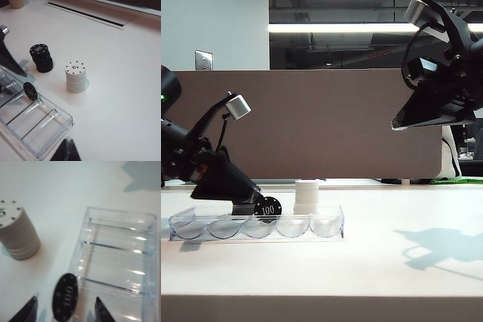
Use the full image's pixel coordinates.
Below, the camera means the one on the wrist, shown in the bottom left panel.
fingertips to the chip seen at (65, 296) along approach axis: 0.019 m
